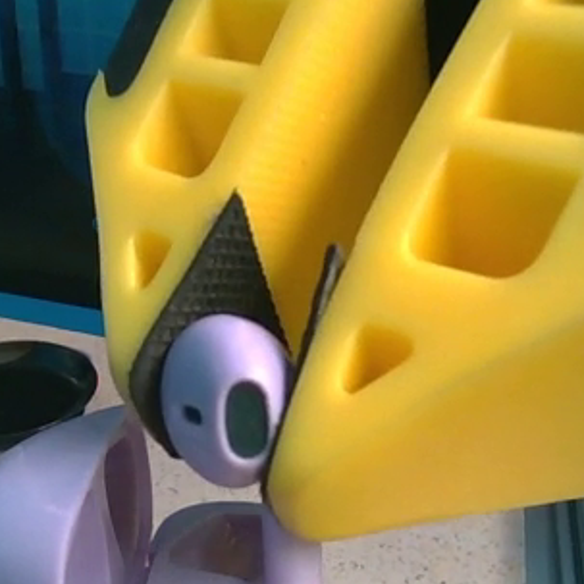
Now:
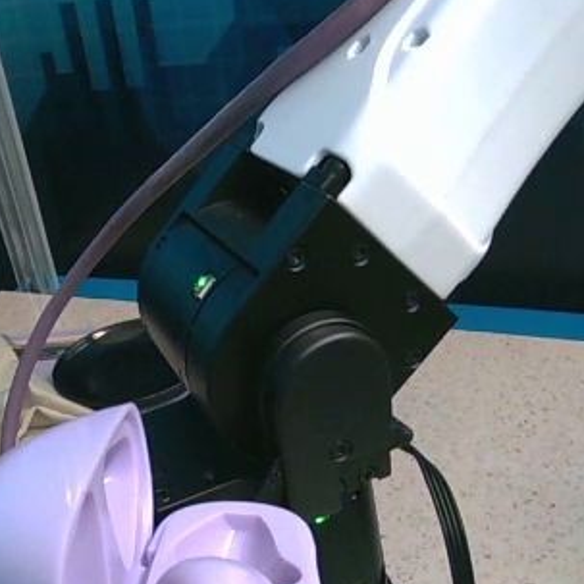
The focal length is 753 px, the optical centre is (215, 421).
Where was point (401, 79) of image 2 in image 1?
hidden
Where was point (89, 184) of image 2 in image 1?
out of view
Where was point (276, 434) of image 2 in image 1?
moved
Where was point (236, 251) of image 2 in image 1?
moved
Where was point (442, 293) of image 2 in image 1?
moved
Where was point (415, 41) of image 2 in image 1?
hidden
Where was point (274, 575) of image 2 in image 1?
moved
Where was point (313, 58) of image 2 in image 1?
moved
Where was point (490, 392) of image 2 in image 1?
hidden
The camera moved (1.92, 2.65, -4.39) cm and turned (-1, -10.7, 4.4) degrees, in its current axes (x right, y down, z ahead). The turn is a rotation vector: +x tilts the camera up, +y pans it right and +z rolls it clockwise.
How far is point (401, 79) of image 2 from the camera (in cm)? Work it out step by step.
Same point in image 1: hidden, so can't triangulate
Estimated depth ≈ 17.7 cm
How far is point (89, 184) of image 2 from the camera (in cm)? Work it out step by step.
Same point in image 1: out of view, so can't triangulate
Estimated depth ≈ 87.3 cm
